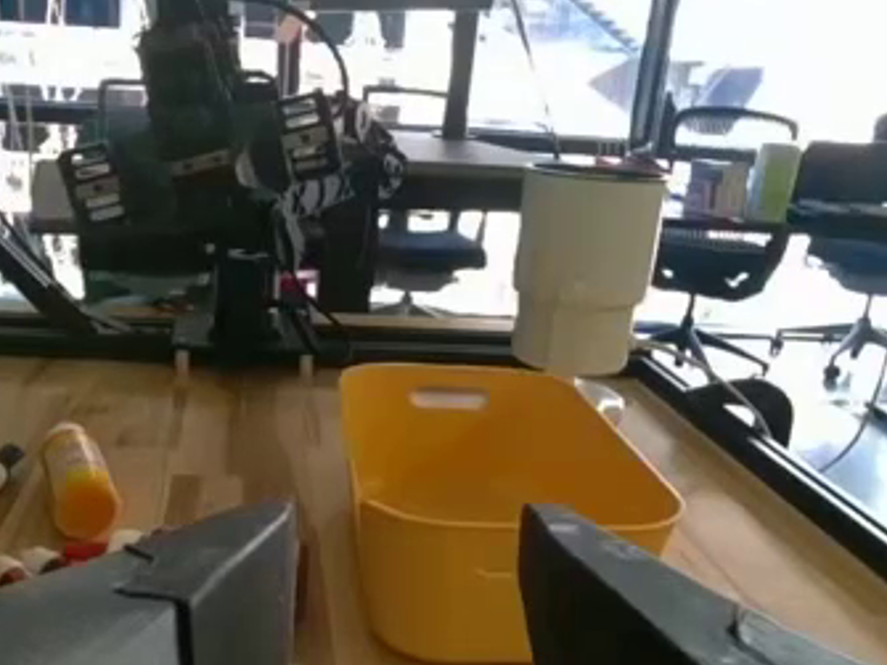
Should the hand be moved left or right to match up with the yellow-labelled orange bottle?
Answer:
Left.
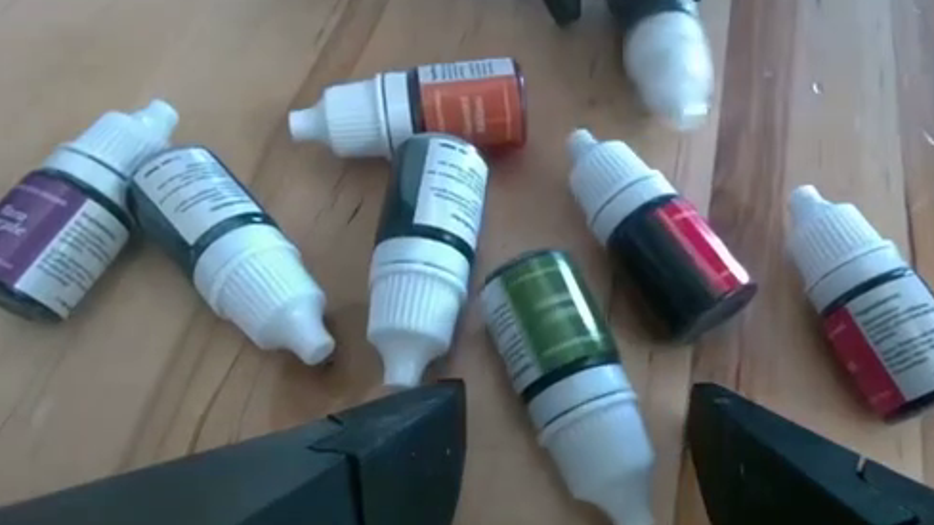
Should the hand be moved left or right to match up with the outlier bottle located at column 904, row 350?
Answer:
Right.
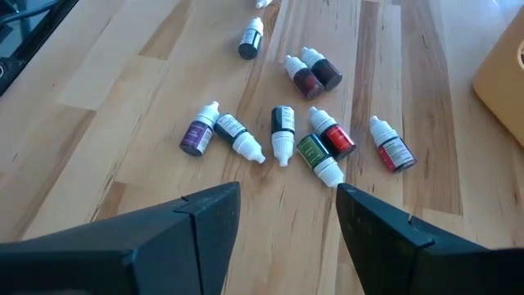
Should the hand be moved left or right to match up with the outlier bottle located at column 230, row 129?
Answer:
Left.
